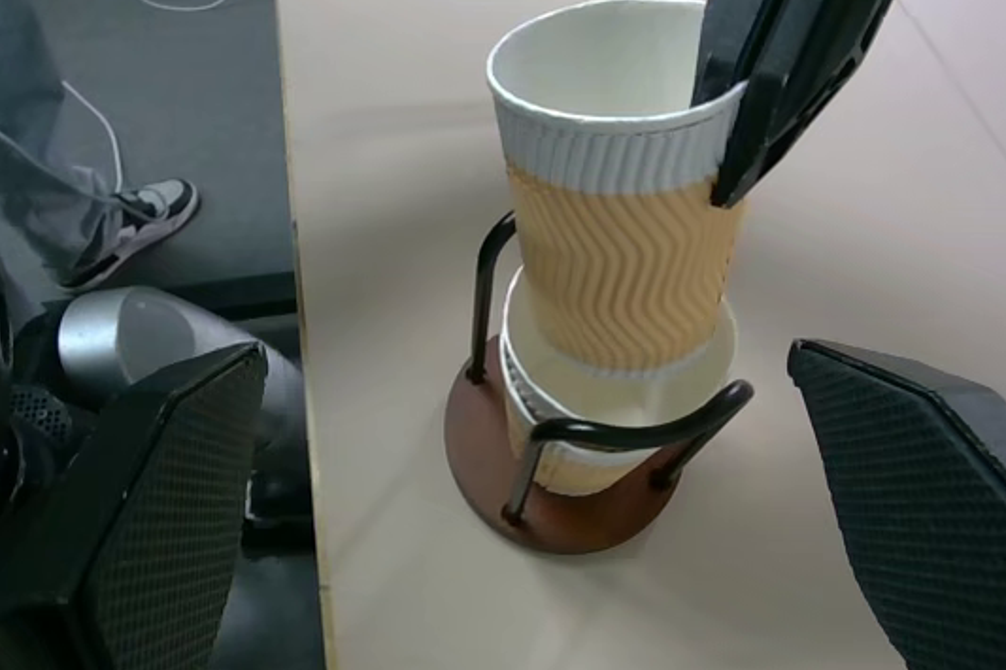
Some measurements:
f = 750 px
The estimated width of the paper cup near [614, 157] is 49 millimetres.
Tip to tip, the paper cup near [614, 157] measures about 102 millimetres.
